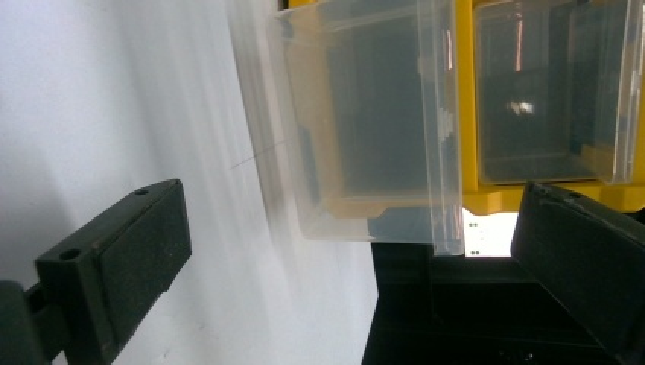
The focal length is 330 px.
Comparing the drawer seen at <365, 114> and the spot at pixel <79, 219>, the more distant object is the drawer seen at <365, 114>.
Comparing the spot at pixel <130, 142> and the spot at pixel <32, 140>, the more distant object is the spot at pixel <130, 142>.
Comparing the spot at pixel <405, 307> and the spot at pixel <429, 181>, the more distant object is the spot at pixel <405, 307>.
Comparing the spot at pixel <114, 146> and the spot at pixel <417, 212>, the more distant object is the spot at pixel <417, 212>.
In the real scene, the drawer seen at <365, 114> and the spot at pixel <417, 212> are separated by 0.05 metres, point to point.
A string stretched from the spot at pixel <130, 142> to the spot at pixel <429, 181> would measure 0.11 metres.
